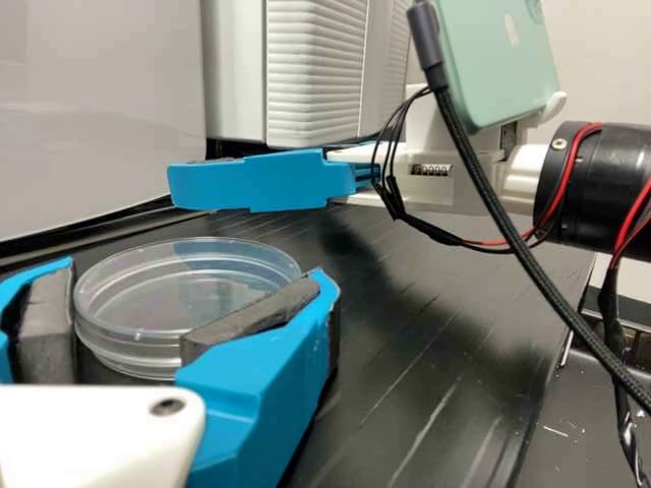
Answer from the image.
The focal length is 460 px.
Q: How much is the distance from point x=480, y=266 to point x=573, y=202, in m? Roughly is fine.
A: Roughly 0.10 metres.
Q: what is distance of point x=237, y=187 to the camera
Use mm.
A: It's roughly 262 millimetres from the lens.
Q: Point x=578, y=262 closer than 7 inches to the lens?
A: No
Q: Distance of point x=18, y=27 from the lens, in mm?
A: 243 millimetres.
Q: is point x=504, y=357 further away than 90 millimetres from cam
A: Yes
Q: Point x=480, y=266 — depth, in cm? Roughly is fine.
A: About 29 centimetres from the camera.
